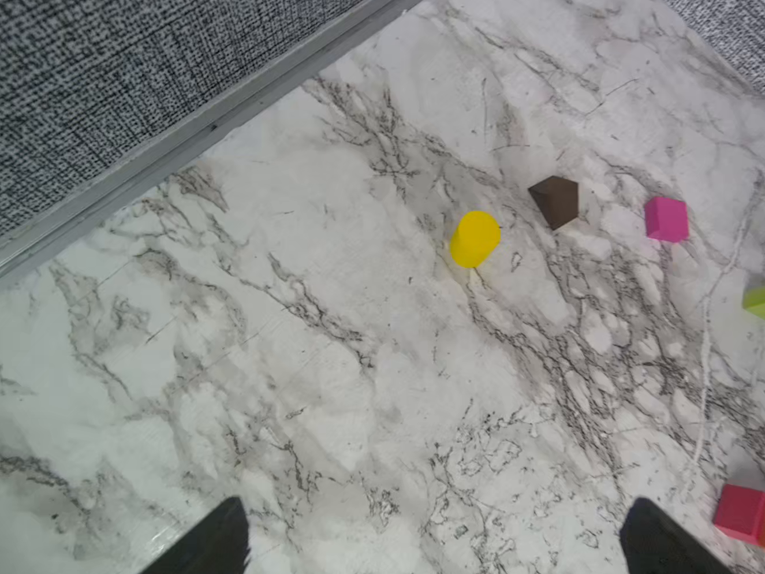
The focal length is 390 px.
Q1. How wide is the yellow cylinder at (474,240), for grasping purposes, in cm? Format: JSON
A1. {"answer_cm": 3.8}

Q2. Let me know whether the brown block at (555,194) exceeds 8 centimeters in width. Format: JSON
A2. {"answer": false}

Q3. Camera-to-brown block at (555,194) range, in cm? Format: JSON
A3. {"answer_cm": 30.1}

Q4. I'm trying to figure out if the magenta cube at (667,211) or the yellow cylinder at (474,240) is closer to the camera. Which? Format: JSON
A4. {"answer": "yellow cylinder"}

